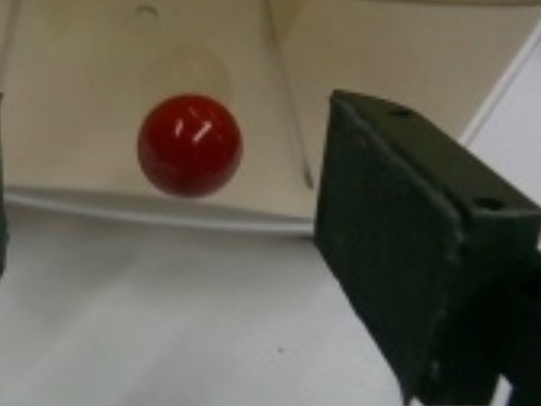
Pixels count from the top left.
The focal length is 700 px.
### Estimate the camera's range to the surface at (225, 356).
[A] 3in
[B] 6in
B

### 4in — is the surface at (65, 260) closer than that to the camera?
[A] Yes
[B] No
B

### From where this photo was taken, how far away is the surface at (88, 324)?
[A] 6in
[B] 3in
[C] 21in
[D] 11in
A

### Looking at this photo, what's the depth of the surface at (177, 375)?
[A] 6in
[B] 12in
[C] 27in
A

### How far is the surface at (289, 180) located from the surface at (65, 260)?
2in

